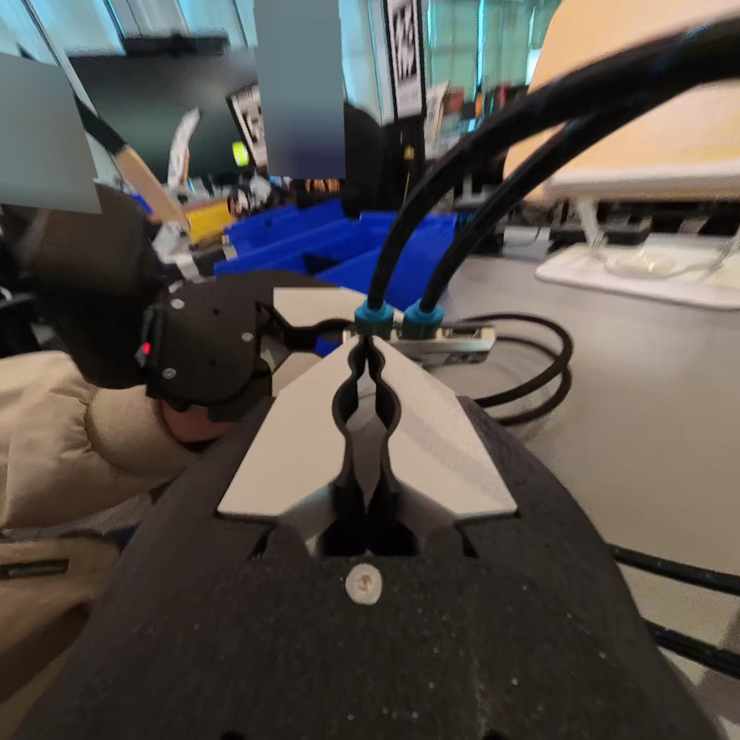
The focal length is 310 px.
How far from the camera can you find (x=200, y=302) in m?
0.172

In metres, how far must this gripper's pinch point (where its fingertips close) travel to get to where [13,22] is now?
5.596

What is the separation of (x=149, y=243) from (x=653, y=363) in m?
0.372

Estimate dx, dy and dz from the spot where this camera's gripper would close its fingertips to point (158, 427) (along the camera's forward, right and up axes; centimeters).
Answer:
(4.6, -13.4, -5.2)

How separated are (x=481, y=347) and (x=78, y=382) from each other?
0.260 meters

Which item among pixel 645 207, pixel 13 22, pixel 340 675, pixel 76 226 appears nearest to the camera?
pixel 340 675

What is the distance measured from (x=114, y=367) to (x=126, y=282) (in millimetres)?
64

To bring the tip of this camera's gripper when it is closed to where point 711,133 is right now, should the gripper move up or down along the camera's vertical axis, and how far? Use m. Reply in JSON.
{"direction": "up", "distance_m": 0.199}

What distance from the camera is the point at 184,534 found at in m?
0.060

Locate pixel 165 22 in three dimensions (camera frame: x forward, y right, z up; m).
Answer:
(3.387, -2.226, 3.794)

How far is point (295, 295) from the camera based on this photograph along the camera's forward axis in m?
0.188

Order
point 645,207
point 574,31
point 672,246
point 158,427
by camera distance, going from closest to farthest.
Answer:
point 158,427
point 574,31
point 672,246
point 645,207

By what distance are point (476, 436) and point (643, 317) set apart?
37.4 cm

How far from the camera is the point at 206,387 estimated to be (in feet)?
0.521

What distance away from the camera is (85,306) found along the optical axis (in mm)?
90

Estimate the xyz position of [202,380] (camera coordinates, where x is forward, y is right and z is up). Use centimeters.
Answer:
(15.9, -8.6, -0.5)

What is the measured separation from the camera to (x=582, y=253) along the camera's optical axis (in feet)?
1.610

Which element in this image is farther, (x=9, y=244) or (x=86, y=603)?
(x=86, y=603)

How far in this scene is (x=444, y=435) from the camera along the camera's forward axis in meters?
0.082

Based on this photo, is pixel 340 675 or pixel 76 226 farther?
pixel 76 226

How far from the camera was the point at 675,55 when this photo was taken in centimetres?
4.7

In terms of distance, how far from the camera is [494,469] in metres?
0.073

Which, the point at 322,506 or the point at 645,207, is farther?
the point at 645,207

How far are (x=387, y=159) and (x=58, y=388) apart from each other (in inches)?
55.92

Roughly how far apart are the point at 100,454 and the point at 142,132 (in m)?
3.865

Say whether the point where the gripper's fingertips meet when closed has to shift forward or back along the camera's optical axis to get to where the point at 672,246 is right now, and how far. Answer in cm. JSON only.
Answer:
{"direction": "forward", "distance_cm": 30.7}

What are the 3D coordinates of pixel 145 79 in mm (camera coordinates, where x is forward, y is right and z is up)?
(2686, -1939, 2509)
